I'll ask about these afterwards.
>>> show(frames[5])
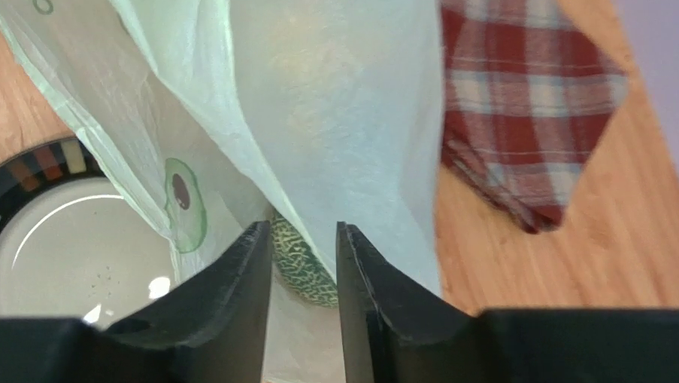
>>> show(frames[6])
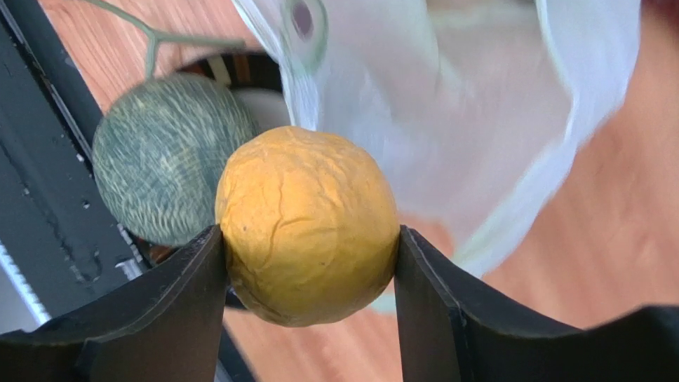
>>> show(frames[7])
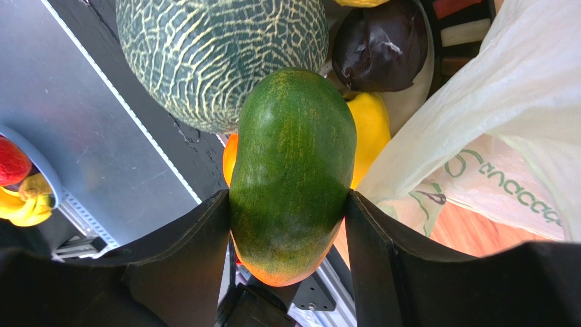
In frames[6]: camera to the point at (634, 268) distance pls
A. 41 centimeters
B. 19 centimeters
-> A.
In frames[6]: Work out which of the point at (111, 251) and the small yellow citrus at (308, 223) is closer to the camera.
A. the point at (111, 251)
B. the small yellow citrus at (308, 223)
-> B.
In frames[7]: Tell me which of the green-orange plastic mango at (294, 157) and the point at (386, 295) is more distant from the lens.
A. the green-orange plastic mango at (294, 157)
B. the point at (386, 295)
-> A.
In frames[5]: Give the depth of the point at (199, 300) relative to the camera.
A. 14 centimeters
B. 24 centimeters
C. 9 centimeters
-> C.
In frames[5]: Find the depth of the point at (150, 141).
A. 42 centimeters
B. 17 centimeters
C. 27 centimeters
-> C.
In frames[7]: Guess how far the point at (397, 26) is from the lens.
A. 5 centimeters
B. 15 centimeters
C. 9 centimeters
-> B.
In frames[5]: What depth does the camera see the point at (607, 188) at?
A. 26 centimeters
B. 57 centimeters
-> B.
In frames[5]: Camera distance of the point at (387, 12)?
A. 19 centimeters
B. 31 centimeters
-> B.
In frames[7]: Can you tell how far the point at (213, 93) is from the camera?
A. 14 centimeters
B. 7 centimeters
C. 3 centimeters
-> A.
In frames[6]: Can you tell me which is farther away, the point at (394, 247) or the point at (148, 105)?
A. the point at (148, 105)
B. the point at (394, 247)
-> A.
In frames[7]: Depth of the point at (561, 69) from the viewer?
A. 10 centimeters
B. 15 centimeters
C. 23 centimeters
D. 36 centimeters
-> A.
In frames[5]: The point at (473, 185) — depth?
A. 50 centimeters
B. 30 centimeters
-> A.
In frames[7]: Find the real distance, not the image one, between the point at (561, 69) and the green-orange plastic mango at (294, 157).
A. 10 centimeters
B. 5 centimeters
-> A.
